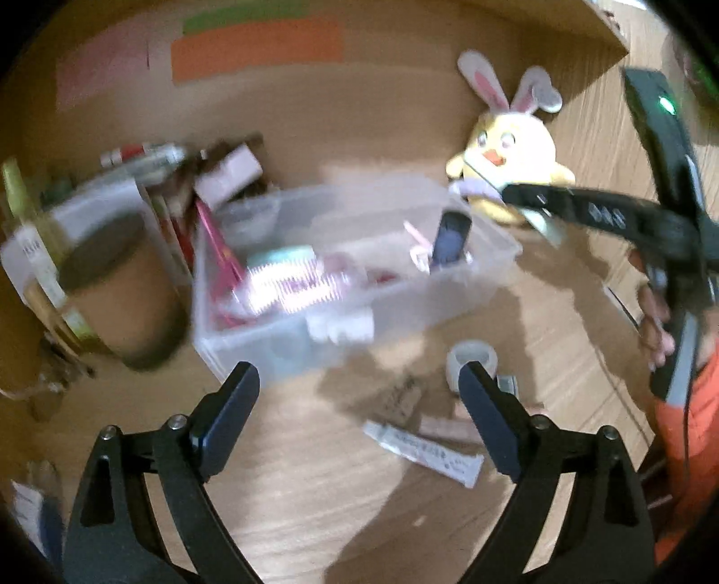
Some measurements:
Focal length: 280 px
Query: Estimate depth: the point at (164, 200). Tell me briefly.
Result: About 7.8 inches from the camera.
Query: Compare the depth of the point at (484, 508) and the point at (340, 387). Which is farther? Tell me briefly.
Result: The point at (340, 387) sits farther back.
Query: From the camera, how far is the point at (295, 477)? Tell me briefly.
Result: Roughly 5.8 inches from the viewpoint.
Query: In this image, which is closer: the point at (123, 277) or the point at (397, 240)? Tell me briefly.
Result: The point at (123, 277) is in front.
